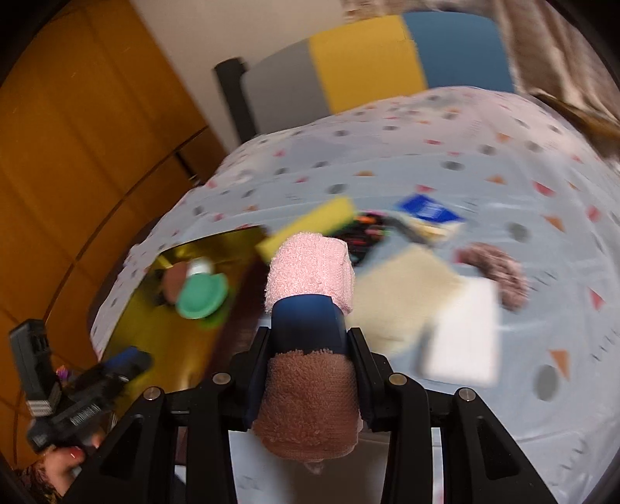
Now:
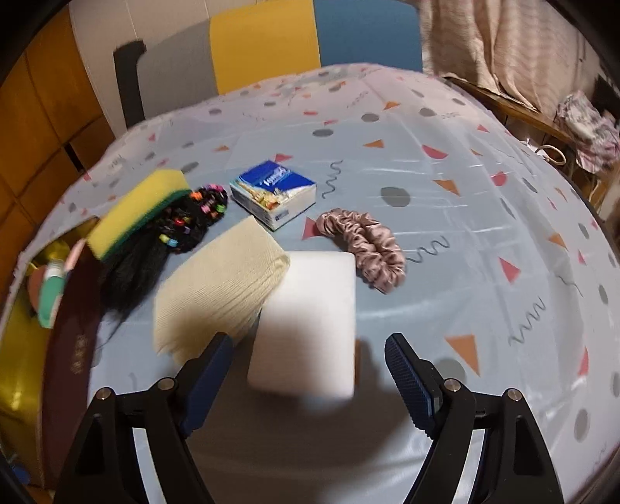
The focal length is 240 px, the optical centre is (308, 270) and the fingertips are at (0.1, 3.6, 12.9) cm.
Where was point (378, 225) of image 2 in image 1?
[510, 258]
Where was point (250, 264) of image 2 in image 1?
[429, 283]
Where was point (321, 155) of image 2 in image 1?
[455, 189]
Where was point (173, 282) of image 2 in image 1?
[358, 292]
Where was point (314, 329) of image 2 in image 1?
[474, 335]
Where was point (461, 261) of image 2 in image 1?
[563, 291]
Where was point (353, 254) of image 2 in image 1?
[495, 281]
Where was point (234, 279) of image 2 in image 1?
[417, 294]
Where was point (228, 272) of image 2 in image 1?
[411, 288]
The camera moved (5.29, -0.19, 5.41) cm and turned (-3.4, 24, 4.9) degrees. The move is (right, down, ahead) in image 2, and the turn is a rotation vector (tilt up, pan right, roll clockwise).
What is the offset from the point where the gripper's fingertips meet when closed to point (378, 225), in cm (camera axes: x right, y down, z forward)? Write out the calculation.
Same point in image 1: (510, 258)
Lens distortion: too large to triangulate
Estimated depth ≈ 17.3 cm
Right of the camera ≈ 5.3 cm
Down from the camera ≈ -3.4 cm
Offset = (right, down, depth) − fingertips = (5.3, -3.4, 17.3) − (0.1, 3.6, 12.9) = (5.2, -7.0, 4.4) cm
Is that point where the fingertips would close? no
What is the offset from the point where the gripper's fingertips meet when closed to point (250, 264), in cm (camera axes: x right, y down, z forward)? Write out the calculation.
Same point in image 1: (429, 283)
Lens distortion: too large to triangulate
Estimated depth ≈ 14.3 cm
Right of the camera = (x − centre x) × depth ÷ focal length = (250 − 308) × 14.3 ÷ 240 = -3.5 cm
Down from the camera = (y − centre y) × depth ÷ focal length = (264 − 270) × 14.3 ÷ 240 = -0.4 cm
Offset = (right, down, depth) − fingertips = (-3.5, -0.4, 14.3) − (0.1, 3.6, 12.9) = (-3.6, -4.0, 1.4) cm
Is that point where the fingertips would close? no
